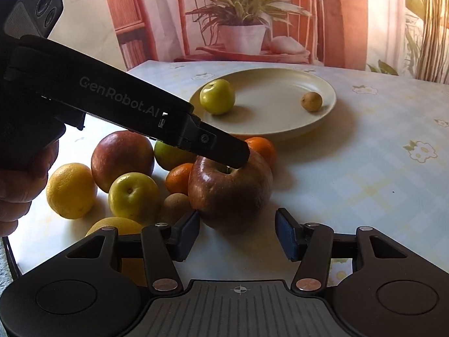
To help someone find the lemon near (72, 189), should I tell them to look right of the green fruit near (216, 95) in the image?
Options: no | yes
no
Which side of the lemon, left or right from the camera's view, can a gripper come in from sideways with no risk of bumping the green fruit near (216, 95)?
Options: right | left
left
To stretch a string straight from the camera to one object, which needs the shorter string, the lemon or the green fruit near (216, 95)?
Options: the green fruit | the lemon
the lemon
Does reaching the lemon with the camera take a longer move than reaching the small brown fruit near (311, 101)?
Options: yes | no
no
